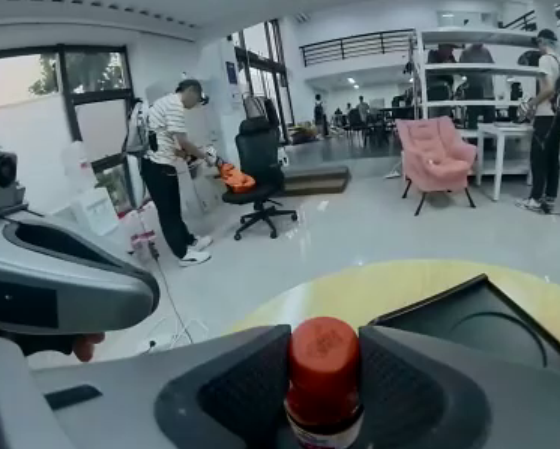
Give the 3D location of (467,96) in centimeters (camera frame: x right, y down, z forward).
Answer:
(205.7, -146.1, 179.4)

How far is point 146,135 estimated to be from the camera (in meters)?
1.64

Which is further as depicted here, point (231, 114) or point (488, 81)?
point (231, 114)

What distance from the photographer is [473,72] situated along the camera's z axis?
179.5 cm

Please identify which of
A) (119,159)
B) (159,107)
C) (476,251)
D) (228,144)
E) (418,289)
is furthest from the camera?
(228,144)

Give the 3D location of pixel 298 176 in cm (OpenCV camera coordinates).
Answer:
(26.1, -72.5, 336.4)

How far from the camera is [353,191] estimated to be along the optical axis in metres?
2.73

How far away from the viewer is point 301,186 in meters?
3.11

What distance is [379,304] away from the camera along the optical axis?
0.959 feet

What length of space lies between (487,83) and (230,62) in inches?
178.44

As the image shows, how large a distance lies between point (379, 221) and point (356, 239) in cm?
35.4

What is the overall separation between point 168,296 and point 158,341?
44.5 centimetres

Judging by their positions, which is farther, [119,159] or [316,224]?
[119,159]

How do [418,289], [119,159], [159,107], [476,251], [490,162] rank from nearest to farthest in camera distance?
[418,289], [476,251], [159,107], [490,162], [119,159]

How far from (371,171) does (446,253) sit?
83.35 inches

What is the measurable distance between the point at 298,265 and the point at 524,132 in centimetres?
241.8

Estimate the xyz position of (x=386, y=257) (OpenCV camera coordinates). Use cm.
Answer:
(73.7, 23.7, 145.8)

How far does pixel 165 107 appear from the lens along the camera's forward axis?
165.4 cm

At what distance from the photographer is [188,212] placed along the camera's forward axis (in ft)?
10.06

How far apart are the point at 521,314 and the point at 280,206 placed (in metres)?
2.56

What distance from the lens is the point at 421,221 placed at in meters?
1.73

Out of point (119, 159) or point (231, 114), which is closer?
point (119, 159)

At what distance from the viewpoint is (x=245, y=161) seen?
92.92 inches
